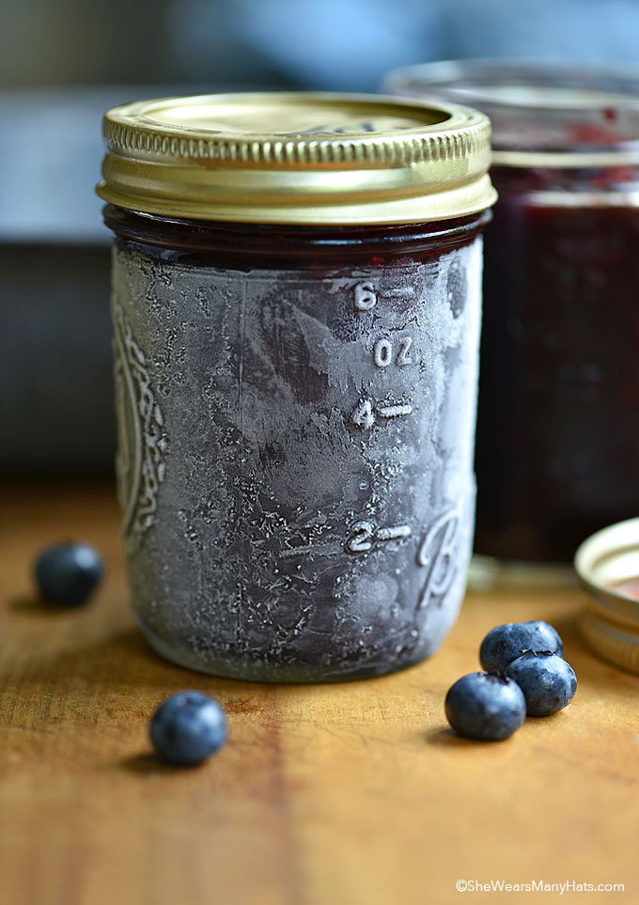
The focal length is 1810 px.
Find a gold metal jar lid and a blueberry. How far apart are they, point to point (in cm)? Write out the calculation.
Gold metal jar lid: pixel (297, 158), depth ≈ 32.0 cm
Blueberry: pixel (517, 644), depth ≈ 35.4 cm
Gap in the image plane ≈ 9.9 cm
Depth gap = 35.4 - 32.0 = 3.4 cm
Straight-line distance = √(gap in the image plane² + depth gap²) = √(9.9² + 3.4²) = 10.5 cm
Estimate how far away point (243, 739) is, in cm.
33.7
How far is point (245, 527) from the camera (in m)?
0.344
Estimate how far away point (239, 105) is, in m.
0.375
